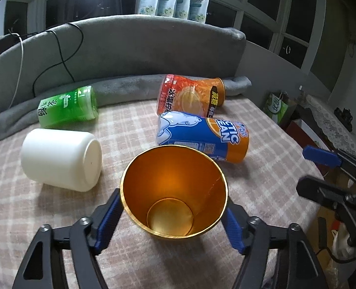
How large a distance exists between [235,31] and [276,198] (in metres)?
0.46

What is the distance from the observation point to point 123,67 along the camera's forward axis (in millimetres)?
298

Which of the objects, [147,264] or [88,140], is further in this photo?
[88,140]

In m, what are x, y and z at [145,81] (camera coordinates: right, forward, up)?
(-0.068, 0.305, 0.138)

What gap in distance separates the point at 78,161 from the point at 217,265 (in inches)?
7.10

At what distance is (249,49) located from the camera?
1.282ft

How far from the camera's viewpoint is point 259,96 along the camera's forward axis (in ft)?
1.93

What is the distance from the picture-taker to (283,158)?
0.860 feet

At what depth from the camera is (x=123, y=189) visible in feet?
0.28

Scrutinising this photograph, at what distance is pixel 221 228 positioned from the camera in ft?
0.50

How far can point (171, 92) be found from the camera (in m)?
0.23

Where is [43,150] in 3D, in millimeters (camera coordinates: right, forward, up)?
(-142, 114, -4)

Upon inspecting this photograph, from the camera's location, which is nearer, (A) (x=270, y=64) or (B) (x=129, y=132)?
(B) (x=129, y=132)

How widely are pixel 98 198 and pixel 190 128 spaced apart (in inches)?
5.55

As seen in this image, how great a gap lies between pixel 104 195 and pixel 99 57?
10.95 inches

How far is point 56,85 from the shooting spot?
0.788 ft

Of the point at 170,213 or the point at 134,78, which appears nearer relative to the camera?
the point at 170,213
